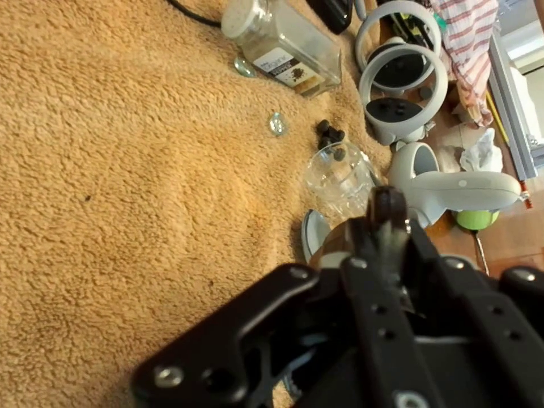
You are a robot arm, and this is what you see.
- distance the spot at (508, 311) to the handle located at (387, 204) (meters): 0.068
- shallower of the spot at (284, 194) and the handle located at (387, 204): handle located at (387, 204)
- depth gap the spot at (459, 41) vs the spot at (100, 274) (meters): 0.516
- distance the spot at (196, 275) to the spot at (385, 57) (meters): 0.322
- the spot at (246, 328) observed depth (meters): 0.098
